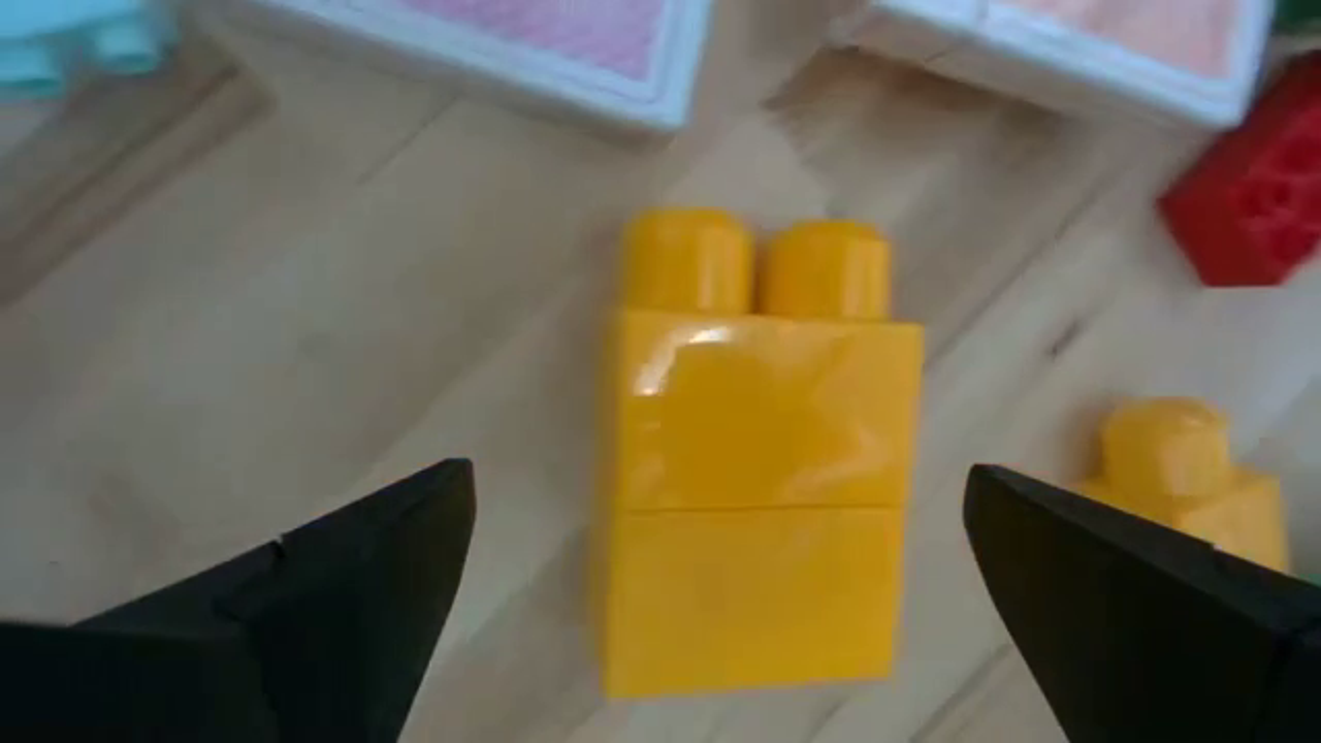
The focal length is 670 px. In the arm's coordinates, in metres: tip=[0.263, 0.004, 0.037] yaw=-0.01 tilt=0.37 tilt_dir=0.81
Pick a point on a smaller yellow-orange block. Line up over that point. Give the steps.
Smaller yellow-orange block: at (1181, 492)
Where the gripper would land: (691, 463)
Gap right in the picture ≈ 0.125 m
Gap up in the picture ≈ -0.015 m
Picture right, in the arm's axes = (cos(yaw), sin(yaw)) = (cos(-0.01), sin(-0.01)) = (1.000, -0.010)
Picture up, in the arm's axes = (-sin(yaw), cos(yaw)) = (0.010, 1.000)
Move = gap right × picture right + gap up × picture up = 0.125 × (1.000, -0.010) + (-0.015) × (0.010, 1.000) = (0.125, -0.016) m
Target = tip + move = (0.263, 0.004) + (0.125, -0.016) = (0.388, -0.012) m
Length of the move = √(0.125² + (-0.016)²) = 0.126 m
Lined up before the move (within 0.02 m)? 0.126 ≥ 0.02, so no
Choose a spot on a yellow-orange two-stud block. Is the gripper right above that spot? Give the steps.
Yellow-orange two-stud block: at (760, 455)
Where the gripper would land: (691, 463)
Gap right in the picture ≈ 0.013 m
Gap up in the picture ≈ 0.001 m
Picture right, in the arm's axes = (cos(yaw), sin(yaw)) = (cos(-0.01), sin(-0.01)) = (1.000, -0.010)
Picture up, in the arm's axes = (-sin(yaw), cos(yaw)) = (0.010, 1.000)
Move = gap right × picture right + gap up × picture up = 0.013 × (1.000, -0.010) + 0.001 × (0.010, 1.000) = (0.013, 0.001) m
Target = tip + move = (0.263, 0.004) + (0.013, 0.001) = (0.276, 0.005) m
Length of the move = √(0.013² + 0.001²) = 0.013 m
Lined up (within 0.02 m)? 0.013 < 0.02, so yes
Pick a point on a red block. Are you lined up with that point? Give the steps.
Red block: at (1251, 197)
Where the gripper would land: (691, 463)
Gap right in the picture ≈ 0.148 m
Gap up in the picture ≈ 0.057 m
Picture right, in the arm's axes = (cos(yaw), sin(yaw)) = (cos(-0.01), sin(-0.01)) = (1.000, -0.010)
Picture up, in the arm's axes = (-sin(yaw), cos(yaw)) = (0.010, 1.000)
Move = gap right × picture right + gap up × picture up = 0.148 × (1.000, -0.010) + 0.057 × (0.010, 1.000) = (0.149, 0.056) m
Target = tip + move = (0.263, 0.004) + (0.149, 0.056) = (0.412, 0.060) m
Length of the move = √(0.149² + 0.056²) = 0.159 m
Lined up (within 0.02 m)? 0.159 ≥ 0.02, so no
